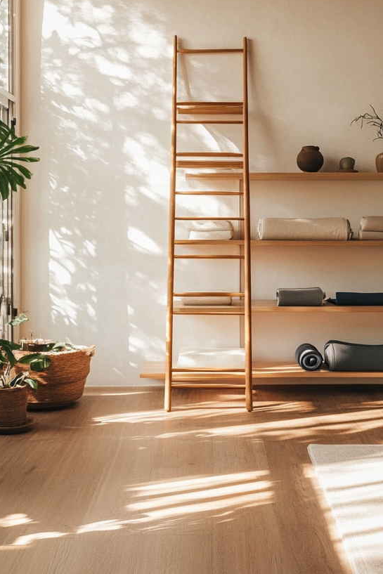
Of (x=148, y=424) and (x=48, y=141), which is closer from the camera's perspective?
(x=148, y=424)

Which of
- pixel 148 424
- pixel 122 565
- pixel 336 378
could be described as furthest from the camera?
pixel 336 378

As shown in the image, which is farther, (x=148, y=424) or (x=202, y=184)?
(x=202, y=184)

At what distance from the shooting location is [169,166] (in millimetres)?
5430

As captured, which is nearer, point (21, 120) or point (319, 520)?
point (319, 520)

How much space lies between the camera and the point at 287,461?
145 inches

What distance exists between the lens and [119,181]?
17.9 feet

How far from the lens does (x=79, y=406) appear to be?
16.2ft

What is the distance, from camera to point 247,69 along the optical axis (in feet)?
17.4

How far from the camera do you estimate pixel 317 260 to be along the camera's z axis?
5459 millimetres

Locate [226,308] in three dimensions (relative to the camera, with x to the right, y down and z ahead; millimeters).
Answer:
(247, 147, 4993)

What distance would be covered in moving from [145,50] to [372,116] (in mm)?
1804

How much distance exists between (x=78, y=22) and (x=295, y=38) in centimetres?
166

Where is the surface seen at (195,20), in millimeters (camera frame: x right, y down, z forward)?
(33, -2031, 5382)

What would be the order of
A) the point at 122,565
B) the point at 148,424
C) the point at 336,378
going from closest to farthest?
1. the point at 122,565
2. the point at 148,424
3. the point at 336,378

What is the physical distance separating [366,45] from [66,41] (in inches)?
90.2

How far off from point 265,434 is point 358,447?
57cm

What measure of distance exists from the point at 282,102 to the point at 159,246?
4.75 ft

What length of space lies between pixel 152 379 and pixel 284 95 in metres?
2.39

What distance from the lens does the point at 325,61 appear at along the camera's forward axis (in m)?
5.37

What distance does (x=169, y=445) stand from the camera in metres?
3.99

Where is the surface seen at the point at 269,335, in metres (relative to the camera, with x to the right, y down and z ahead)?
(0.60, 0.37, 5.48)

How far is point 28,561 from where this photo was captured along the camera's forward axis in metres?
2.57
